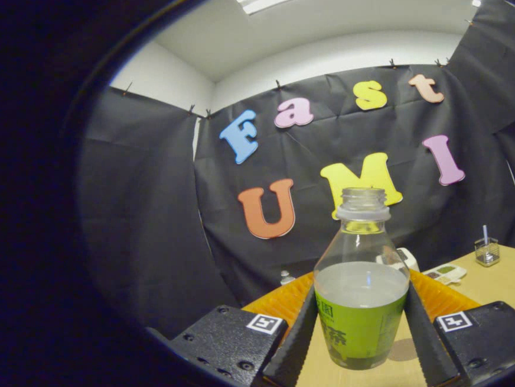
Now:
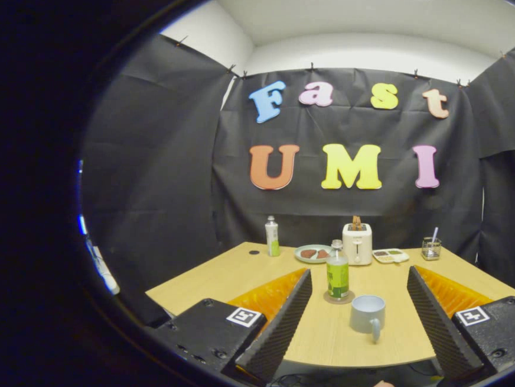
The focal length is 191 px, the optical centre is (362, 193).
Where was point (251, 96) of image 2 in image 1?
[222, 135]
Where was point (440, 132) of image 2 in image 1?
[444, 118]
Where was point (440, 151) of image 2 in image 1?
[452, 137]
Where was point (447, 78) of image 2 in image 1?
[426, 61]
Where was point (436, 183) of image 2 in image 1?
[461, 174]
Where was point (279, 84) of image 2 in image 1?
[248, 113]
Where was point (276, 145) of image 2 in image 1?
[265, 185]
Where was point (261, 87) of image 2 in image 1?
[230, 123]
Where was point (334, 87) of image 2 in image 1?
[311, 101]
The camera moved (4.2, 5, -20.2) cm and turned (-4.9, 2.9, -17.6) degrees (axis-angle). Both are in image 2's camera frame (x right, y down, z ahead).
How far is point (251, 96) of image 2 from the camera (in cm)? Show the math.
In image 1: (222, 135)
Lens distortion: too large to triangulate
Depth by eye ≈ 100.3 cm
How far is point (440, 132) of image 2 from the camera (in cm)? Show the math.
In image 1: (444, 118)
Lens distortion: too large to triangulate
Depth by eye ≈ 115.8 cm
